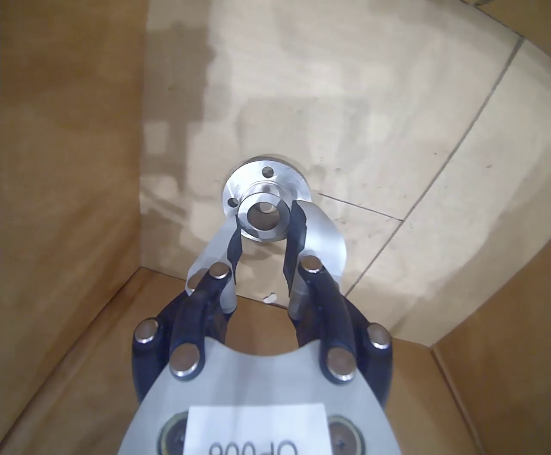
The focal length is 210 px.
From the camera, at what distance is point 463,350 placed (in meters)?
0.17

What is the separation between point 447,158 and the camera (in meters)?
0.12

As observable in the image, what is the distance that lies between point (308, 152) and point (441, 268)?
0.14m

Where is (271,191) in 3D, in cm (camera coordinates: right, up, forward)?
(0.2, 1.8, 12.7)

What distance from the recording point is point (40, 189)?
0.07 metres

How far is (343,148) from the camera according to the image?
118mm

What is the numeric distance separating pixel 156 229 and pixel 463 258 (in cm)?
23.5

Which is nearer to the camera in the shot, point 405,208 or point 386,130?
point 386,130

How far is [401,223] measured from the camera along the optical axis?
136 millimetres

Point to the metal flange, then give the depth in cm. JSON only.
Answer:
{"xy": [284, 181], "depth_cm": 12.9}

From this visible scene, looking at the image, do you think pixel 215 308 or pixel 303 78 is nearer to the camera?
pixel 215 308

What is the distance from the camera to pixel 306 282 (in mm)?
83

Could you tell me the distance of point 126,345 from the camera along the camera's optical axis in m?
0.12

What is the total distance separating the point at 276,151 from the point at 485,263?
0.18 metres

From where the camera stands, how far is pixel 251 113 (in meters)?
0.11

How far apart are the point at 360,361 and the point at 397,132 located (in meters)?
0.11

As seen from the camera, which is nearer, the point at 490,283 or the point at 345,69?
the point at 345,69

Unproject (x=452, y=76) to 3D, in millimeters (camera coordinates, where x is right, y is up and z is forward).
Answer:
(94, 74, 95)
